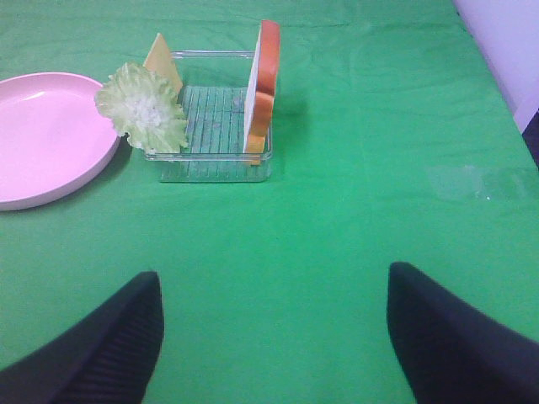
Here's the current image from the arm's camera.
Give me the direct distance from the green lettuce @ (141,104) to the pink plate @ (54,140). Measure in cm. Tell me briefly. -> 12 cm or so.
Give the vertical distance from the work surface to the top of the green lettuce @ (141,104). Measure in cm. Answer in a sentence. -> It reaches 8 cm.
